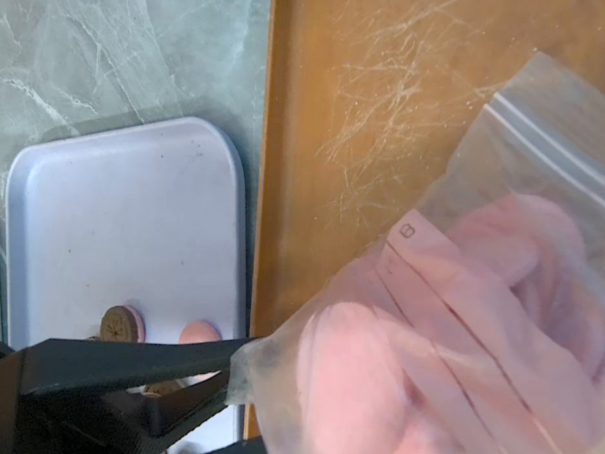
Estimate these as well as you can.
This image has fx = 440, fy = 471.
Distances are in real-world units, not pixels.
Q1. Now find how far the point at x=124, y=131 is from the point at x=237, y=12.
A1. 9.7 centimetres or so.

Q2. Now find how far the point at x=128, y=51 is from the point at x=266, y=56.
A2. 12.2 centimetres or so.

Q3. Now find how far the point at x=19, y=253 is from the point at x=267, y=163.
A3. 24.2 centimetres or so.

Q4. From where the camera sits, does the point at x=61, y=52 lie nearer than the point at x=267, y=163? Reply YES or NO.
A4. NO.

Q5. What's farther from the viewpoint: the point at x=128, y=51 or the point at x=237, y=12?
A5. It would be the point at x=128, y=51.

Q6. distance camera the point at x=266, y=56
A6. Close to 22.0 centimetres.

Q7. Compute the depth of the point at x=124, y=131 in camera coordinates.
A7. The point at x=124, y=131 sits about 28.1 centimetres away.

